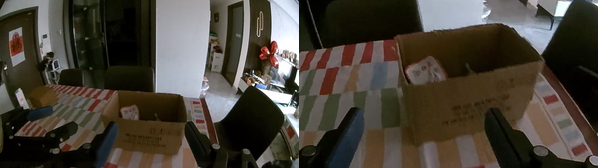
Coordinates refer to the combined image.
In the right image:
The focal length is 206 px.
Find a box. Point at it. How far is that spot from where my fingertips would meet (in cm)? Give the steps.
Where the fingertips would meet: pixel (423, 110), depth: about 13.1 cm
Box: pixel (470, 84), depth: about 28.7 cm
Ahead = object depth - fingertip depth = 28.7 - 13.1 = 15.6 cm
Right of the fingertips: about 6.6 cm
Down from the fingertips: about 0.4 cm
Straight-line distance = sqrt(ahead^2 + right^2 + down^2) = sqrt(15.6^2 + 6.6^2 + 0.4^2) = 16.9 cm
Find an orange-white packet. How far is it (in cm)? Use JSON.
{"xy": [426, 71], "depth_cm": 41.9}
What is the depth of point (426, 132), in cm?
33.7
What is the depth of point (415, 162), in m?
0.33
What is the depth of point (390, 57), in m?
0.59
